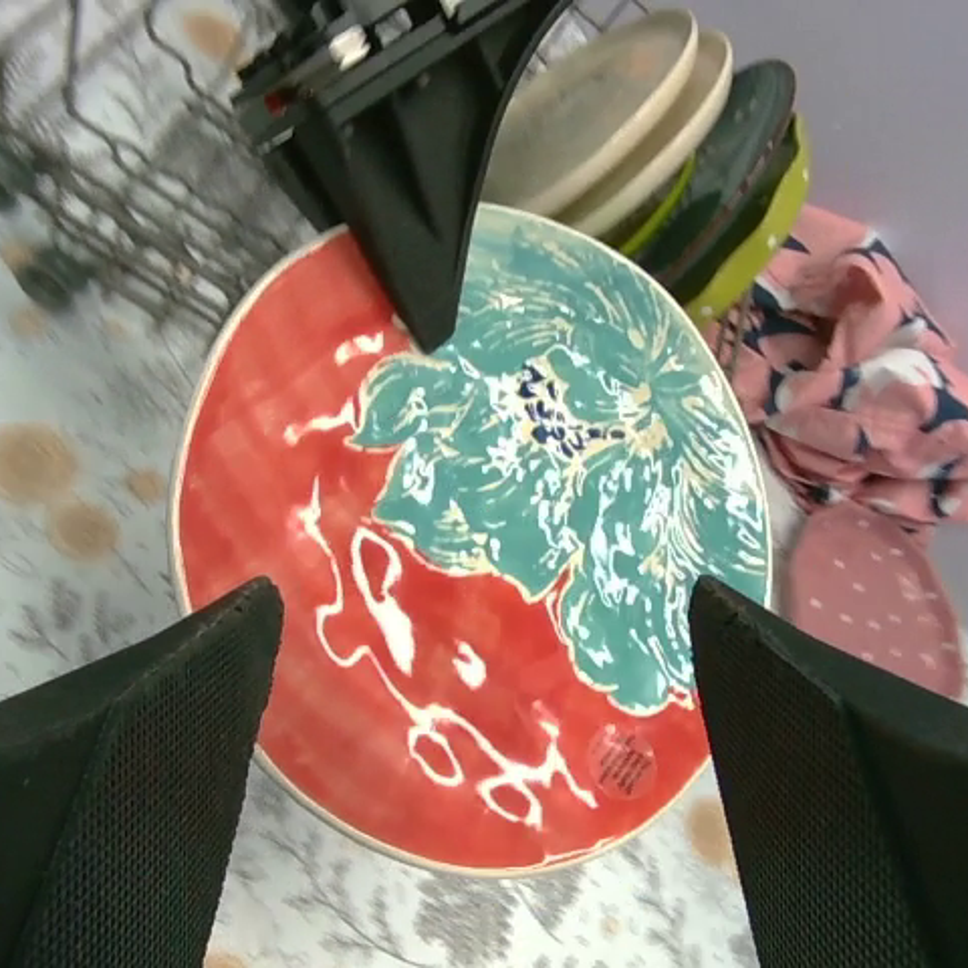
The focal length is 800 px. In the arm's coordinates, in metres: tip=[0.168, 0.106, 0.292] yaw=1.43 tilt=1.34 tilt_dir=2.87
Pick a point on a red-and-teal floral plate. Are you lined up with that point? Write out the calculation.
Red-and-teal floral plate: pixel (487, 519)
Going straight down, the gripper lands at: (336, 682)
Gap right in the image ≈ 0.046 m
Gap up in the image ≈ 0.058 m
Image right, in the arm's axes = (cos(yaw), sin(yaw)) = (cos(1.43), sin(1.43)) = (0.140, 0.990)
Image up, in the arm's axes = (-sin(yaw), cos(yaw)) = (-0.990, 0.140)
Move = gap right × image right + gap up × image up = 0.046 × (0.140, 0.990) + 0.058 × (-0.990, 0.140) = (-0.051, 0.054) m
New position = tip + move = (0.168, 0.106) + (-0.051, 0.054) = (0.117, 0.160) m
Distance to move = √((-0.051)² + 0.054²) = 0.074 m
Lined up (within 0.02 m)? 0.074 ≥ 0.02, so no
